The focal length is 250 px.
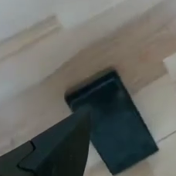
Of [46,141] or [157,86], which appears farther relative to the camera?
[157,86]

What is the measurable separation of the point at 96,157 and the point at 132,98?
2.01 inches

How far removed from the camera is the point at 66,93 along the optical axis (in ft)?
0.569

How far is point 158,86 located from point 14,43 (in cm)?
10.0

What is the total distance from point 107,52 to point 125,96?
1.29 inches

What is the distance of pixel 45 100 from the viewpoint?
0.573ft

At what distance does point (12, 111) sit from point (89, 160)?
6.3cm

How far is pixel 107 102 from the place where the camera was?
16.0 cm

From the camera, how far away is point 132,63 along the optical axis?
0.554 ft

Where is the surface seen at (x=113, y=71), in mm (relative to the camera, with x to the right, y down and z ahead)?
(17, -10, 156)

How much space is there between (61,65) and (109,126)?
0.051m

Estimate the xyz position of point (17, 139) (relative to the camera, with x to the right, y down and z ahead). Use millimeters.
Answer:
(-47, 35, 181)

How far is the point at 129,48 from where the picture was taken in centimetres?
16.7

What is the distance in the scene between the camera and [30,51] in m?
0.167

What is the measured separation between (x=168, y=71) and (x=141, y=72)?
20 mm

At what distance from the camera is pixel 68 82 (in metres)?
0.172

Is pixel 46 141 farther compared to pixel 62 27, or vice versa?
pixel 62 27

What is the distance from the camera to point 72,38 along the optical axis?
16.5 cm

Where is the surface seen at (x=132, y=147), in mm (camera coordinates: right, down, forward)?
(30, 40, 166)

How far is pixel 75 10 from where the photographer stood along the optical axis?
16.1cm

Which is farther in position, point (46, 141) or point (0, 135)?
point (0, 135)
